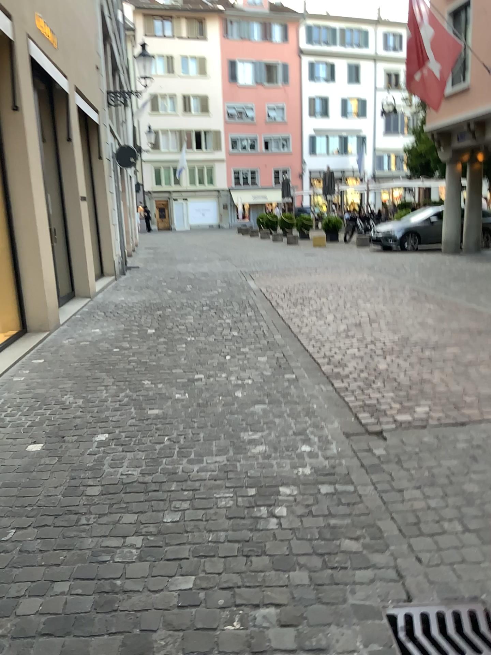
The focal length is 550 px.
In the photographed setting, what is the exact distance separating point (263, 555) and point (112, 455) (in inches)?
50.4

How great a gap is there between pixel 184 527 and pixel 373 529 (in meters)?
0.82

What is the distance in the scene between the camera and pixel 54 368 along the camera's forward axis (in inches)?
194

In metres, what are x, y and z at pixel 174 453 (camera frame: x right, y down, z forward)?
(-0.41, 0.76, 3.15)

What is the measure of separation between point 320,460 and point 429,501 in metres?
0.66

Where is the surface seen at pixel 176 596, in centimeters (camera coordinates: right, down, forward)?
(-24, 98, 195)

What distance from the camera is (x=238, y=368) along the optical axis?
4.74 meters

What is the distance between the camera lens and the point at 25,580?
2035 mm

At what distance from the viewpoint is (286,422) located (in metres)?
3.60

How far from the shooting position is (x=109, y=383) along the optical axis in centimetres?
445

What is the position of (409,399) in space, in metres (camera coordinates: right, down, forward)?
(1.20, 0.57, 3.97)

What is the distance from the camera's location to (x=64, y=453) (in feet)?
10.4

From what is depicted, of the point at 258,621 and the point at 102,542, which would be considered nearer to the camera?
the point at 258,621

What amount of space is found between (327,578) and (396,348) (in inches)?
124

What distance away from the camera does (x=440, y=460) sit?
9.65 ft

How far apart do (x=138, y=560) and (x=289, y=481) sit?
3.01 feet

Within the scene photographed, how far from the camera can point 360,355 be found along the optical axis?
190 inches

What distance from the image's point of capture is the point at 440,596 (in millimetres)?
1952

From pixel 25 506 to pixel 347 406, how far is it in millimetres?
2217
